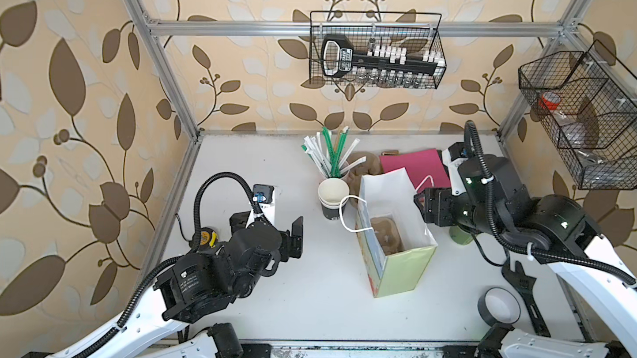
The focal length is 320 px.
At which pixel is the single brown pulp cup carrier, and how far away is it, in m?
(385, 228), 0.955 m
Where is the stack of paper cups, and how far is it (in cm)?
(332, 191), 91.7 cm
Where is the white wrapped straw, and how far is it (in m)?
(314, 147), 0.943 m
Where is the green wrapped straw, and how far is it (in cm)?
(335, 152), 97.5 cm
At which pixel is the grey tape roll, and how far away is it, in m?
(496, 306), 0.836 m
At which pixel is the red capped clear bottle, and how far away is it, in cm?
(548, 100), 88.2 cm
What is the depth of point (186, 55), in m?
1.019
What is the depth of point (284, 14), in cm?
91.6
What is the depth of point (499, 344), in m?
0.644
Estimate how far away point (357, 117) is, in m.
1.213
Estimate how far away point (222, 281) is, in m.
0.478
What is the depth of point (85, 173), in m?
0.733
